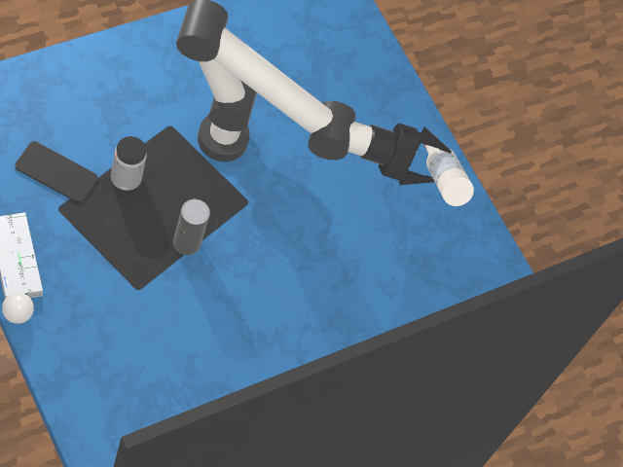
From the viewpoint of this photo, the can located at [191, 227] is 3.04m away.
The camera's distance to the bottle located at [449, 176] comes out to 3.08m.
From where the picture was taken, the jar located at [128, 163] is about 3.09m away.
